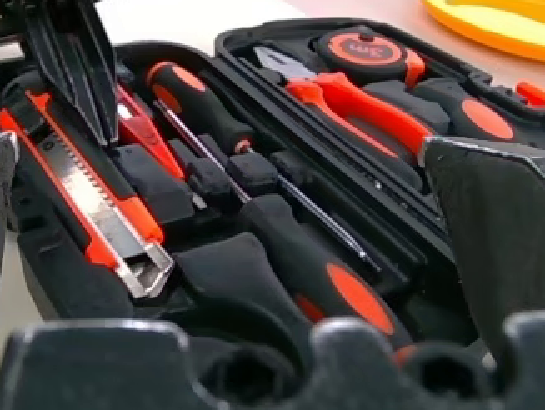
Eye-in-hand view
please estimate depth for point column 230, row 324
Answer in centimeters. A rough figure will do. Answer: 23 cm
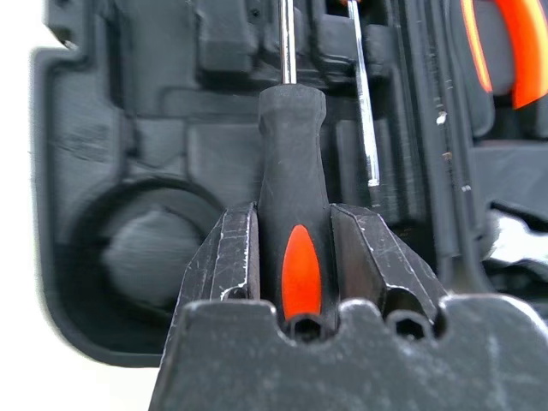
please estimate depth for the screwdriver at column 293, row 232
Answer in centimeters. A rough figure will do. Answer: 9 cm
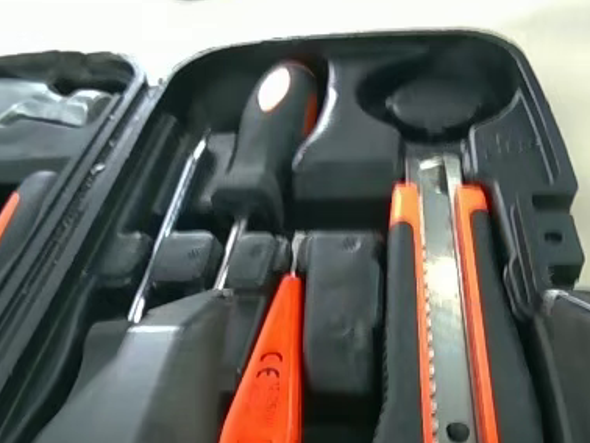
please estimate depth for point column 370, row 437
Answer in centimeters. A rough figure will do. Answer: 14 cm
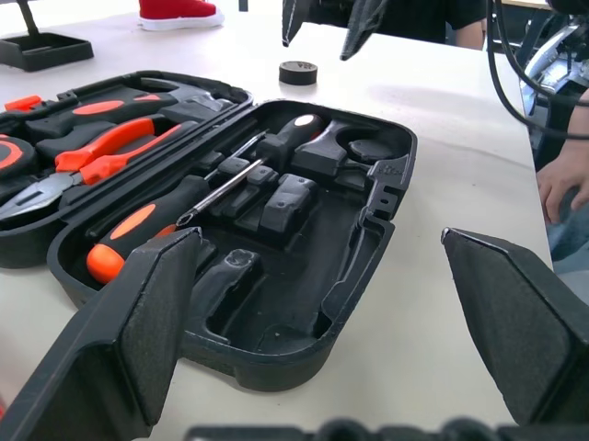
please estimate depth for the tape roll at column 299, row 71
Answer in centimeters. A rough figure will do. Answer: 46 cm
